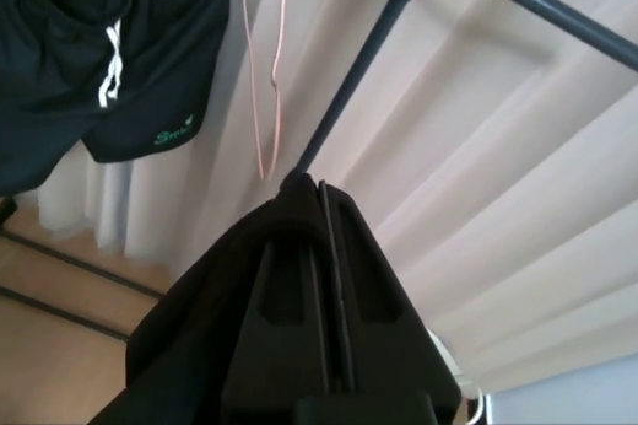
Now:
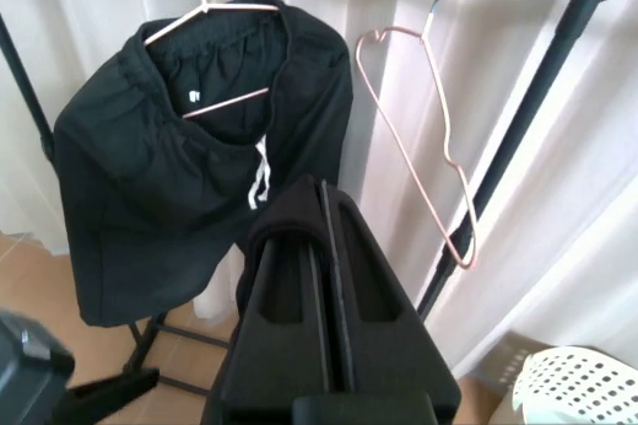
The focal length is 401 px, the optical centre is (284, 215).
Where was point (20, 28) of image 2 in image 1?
out of view
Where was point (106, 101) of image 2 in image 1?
out of view
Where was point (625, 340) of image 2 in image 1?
[421, 300]
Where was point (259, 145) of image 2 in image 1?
[110, 31]
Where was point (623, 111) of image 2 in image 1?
[451, 98]
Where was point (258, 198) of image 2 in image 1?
[108, 94]
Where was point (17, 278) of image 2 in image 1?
out of view
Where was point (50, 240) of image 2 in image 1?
out of view
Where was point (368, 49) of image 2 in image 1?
out of view
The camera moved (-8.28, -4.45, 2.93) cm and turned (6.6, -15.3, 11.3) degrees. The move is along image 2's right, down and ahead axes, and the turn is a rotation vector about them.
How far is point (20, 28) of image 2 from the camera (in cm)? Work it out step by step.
In image 1: out of view, so can't triangulate
Depth by eye ≈ 83.9 cm
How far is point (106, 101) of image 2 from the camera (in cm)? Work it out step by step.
In image 1: out of view, so can't triangulate
Depth by eye ≈ 47.6 cm
